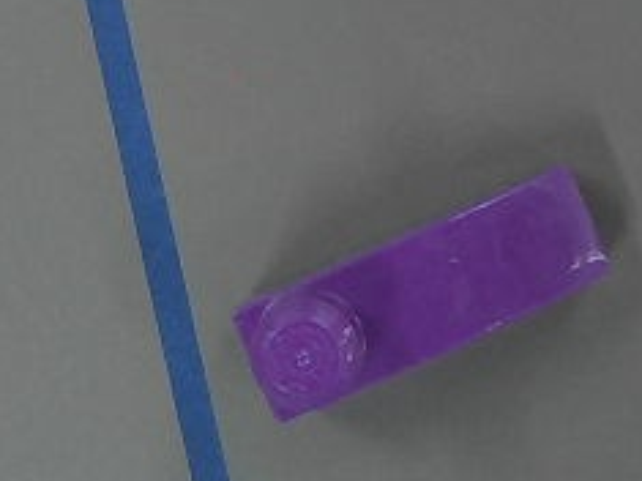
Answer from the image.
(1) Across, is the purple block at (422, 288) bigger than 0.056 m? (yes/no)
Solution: No
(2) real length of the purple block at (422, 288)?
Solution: 0.094 m
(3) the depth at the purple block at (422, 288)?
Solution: 0.311 m
